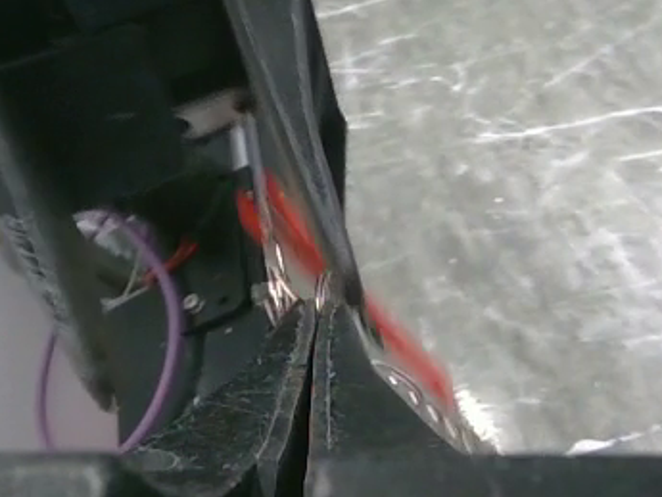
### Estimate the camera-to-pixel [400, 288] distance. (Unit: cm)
44.1

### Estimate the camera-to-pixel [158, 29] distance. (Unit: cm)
19.8

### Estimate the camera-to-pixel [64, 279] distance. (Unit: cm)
16.7

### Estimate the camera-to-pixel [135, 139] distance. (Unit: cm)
21.0

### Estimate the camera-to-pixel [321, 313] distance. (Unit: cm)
13.6

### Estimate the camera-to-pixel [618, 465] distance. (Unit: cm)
3.4

